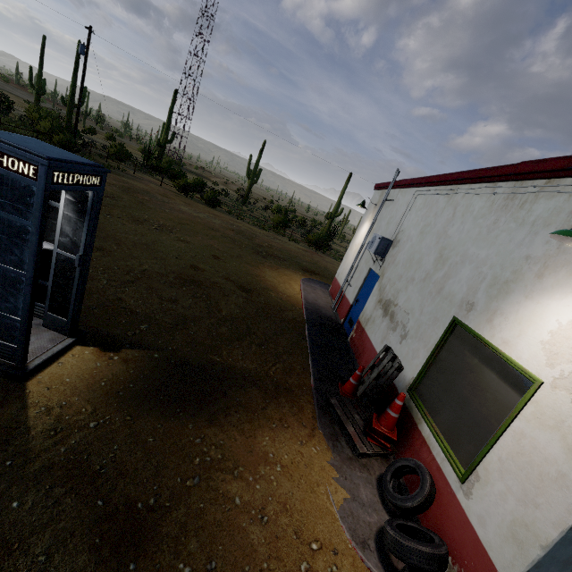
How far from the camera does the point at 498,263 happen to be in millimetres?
4227

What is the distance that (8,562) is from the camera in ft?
7.17

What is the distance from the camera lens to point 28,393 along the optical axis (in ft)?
11.3

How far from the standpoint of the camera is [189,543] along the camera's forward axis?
273 cm

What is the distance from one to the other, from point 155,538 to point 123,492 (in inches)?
22.0

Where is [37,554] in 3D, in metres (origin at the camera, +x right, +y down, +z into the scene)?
(-1.98, 2.13, 2.27)

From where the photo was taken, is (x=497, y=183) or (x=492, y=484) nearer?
(x=492, y=484)

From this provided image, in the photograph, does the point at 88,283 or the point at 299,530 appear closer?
the point at 299,530

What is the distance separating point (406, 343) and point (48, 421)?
5690 mm

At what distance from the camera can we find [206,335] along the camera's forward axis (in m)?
6.12

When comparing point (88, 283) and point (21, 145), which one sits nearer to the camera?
point (21, 145)

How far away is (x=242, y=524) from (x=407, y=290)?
5.27m

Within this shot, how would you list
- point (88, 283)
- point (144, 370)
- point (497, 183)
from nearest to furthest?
1. point (144, 370)
2. point (497, 183)
3. point (88, 283)

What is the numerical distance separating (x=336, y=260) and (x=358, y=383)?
20.0 m

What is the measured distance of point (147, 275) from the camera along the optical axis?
7648mm

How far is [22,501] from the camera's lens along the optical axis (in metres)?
2.54

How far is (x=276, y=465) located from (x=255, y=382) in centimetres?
158

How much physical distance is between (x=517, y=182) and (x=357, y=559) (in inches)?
220

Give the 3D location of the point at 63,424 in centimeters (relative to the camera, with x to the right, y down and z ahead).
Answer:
(-256, 159, 328)

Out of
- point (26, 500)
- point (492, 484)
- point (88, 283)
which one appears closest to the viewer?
point (26, 500)

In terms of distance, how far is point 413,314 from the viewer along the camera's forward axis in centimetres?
588

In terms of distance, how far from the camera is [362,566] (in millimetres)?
3154

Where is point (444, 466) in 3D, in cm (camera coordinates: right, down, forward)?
(212, 242, 383)
